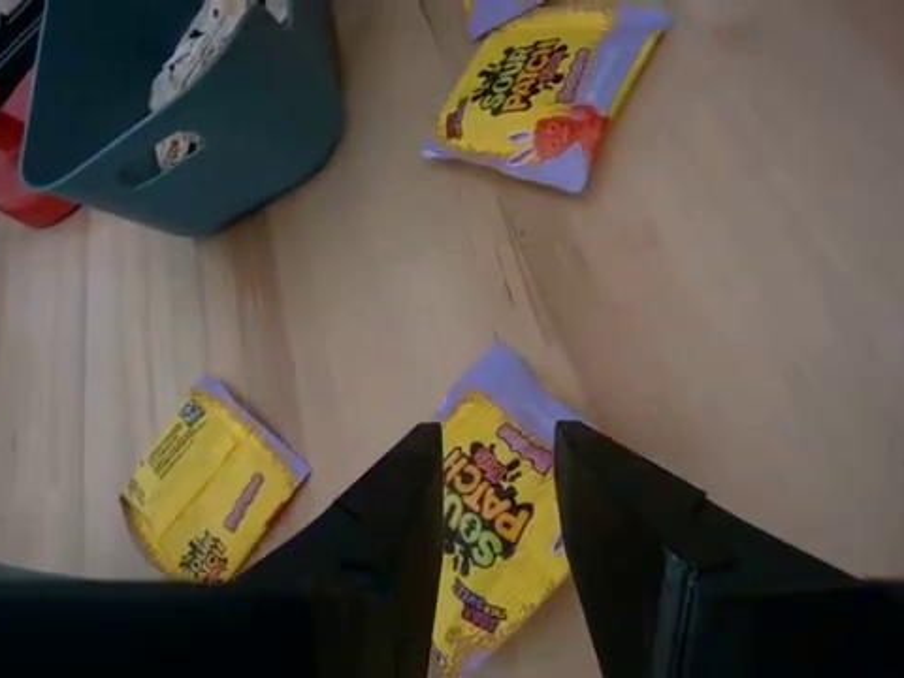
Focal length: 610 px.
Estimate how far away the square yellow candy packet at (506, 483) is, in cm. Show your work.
Actual span: about 9.4 cm
Edge pixels: (504, 640), (509, 348)
Span in pixels = sqrt((509 - 504)^2 + (640 - 348)^2) = 292 px
Distance = focal length * actual span / span in pixels = 610 * 9.4 / 292 = 19.6 cm
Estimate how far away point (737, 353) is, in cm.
18.0
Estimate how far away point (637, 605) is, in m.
0.071
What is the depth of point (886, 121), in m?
0.179
